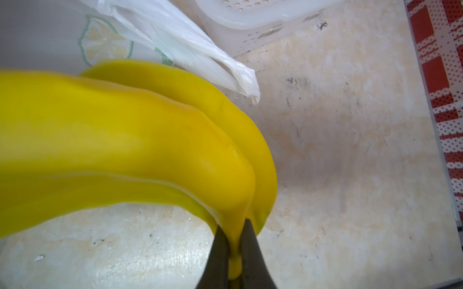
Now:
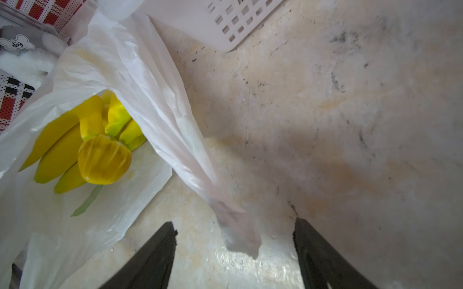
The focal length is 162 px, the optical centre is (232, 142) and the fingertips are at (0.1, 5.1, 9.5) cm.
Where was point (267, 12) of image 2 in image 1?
[257, 46]
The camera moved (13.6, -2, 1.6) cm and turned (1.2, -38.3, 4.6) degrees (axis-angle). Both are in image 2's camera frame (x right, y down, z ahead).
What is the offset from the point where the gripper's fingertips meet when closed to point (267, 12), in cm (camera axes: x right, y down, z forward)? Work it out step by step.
Match in image 1: (257, 46)
Lens distortion: small
Without the rotation = (257, 46) rotated by (-1.2, 38.3, -4.6) degrees = (390, 4)
Parallax in x = 390 − 267 = 123 px
Pixels from centre = 390 − 232 = 158 px
Depth = (focal length × move right − pixels from centre × move ahead) ÷ parallax = (162 × 13.6 − 158 × 1.6) ÷ 123 = (2203.2 − 252.8) ÷ 123 = 1950.4 ÷ 123 = 15.9 cm
Right of the camera ≈ 3.4 cm
Down from the camera ≈ -11.9 cm
From the fingertips = (right, down, depth) − fingertips = (3.4, -11.9, 15.9) − (0.1, 5.1, 9.5) = (3.3, -17.0, 6.4) cm
Between the fingers? no
